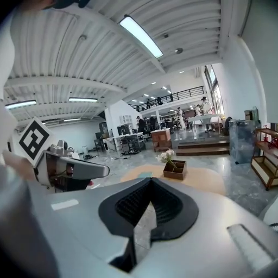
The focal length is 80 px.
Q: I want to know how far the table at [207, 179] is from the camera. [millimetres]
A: around 490 mm
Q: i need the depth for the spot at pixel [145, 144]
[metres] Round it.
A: around 3.68 m
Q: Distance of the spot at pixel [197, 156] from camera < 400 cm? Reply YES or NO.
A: YES
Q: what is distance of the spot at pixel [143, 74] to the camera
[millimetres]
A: around 2414 mm
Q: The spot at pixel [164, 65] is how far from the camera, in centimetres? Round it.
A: around 197 cm
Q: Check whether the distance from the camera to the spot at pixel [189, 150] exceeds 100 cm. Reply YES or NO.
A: YES
